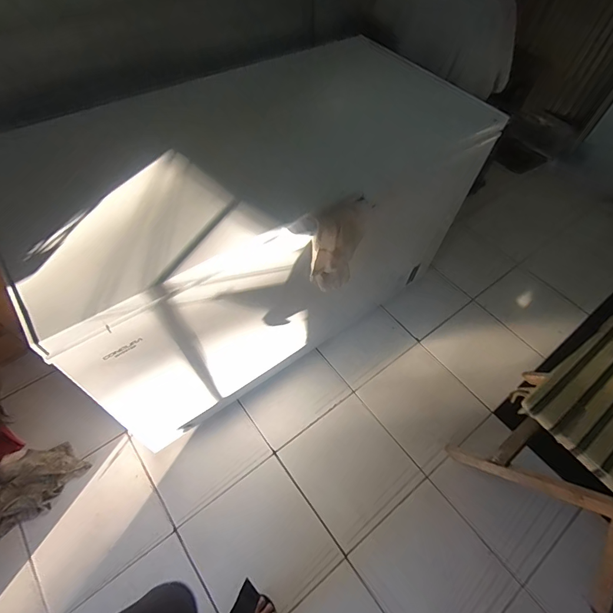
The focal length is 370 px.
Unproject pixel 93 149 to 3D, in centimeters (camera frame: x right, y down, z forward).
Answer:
(-69.4, -51.1, 117.3)

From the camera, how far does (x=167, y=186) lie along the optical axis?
868 mm

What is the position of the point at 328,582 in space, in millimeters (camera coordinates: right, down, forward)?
(67, 864, 1153)

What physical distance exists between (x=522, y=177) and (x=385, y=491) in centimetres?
216.0

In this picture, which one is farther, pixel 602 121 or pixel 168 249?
pixel 602 121

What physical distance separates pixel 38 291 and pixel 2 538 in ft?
3.273

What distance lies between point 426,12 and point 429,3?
1.17 inches

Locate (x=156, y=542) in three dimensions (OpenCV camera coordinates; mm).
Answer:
(-485, 762, 1168)

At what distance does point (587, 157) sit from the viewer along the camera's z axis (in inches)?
88.85

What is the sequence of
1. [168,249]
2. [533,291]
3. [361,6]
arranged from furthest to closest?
[533,291] > [361,6] > [168,249]

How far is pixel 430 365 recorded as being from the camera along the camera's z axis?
1.595 meters

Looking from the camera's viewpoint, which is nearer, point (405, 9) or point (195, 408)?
point (195, 408)

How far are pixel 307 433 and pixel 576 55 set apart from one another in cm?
253.6

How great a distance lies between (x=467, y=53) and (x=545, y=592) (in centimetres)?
174.3

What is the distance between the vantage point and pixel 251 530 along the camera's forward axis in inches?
47.95

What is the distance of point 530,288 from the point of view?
1965 mm

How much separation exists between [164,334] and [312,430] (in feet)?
2.566

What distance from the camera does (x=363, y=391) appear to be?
1493 mm

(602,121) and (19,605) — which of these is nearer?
(19,605)

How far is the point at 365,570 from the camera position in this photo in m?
1.182

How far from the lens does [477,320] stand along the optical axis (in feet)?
5.780

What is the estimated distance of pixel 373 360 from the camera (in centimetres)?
156.0

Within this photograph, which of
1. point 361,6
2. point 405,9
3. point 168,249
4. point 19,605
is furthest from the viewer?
point 361,6
